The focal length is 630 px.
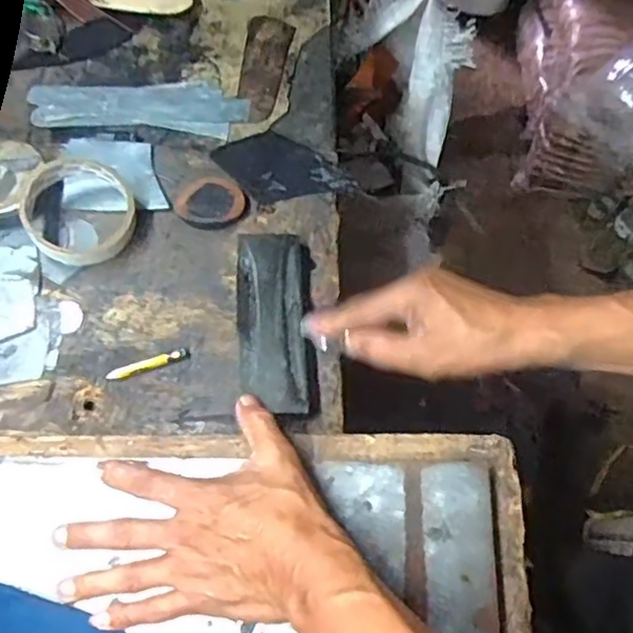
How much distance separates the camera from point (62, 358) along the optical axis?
480 millimetres

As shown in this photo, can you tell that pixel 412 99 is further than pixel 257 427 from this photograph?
Yes

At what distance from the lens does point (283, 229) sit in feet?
1.739

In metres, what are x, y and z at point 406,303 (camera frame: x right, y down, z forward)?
(0.062, -0.009, 0.431)

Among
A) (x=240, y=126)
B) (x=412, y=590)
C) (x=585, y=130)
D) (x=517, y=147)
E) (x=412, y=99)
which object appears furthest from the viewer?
(x=517, y=147)

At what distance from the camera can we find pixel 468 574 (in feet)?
1.216

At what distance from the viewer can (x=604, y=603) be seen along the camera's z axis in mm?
942

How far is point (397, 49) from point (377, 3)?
12.9 cm

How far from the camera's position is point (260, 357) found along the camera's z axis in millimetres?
461

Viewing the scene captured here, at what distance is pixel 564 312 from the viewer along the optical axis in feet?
1.286

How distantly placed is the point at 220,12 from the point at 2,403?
45.4 cm

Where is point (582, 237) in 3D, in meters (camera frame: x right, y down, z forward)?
(0.647, -0.192, 1.537)

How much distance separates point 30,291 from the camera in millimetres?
503

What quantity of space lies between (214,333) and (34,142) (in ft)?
0.915

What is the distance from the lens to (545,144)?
4.720ft

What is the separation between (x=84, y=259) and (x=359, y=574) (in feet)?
1.091

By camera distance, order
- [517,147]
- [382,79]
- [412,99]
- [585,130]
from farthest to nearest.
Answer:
[517,147] → [585,130] → [382,79] → [412,99]

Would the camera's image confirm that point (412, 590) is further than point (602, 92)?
No

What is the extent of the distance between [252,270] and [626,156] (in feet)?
3.917

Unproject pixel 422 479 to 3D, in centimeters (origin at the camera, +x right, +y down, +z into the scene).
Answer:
(6.7, 10.3, 39.5)

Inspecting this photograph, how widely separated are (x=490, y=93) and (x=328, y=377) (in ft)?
5.023

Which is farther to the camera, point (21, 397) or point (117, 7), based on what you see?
point (117, 7)

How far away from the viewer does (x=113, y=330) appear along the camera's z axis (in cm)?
48.9
